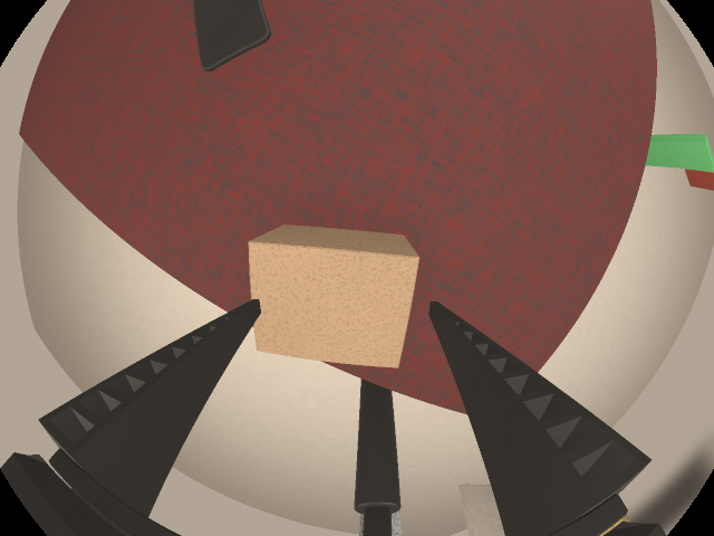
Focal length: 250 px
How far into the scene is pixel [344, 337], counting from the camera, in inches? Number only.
5.8
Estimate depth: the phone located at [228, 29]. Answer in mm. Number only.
135
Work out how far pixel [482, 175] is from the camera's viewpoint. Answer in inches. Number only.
7.0
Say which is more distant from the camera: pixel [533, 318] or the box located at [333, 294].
pixel [533, 318]
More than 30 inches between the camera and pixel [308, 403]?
yes
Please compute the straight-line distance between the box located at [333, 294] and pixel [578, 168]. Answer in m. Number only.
0.253
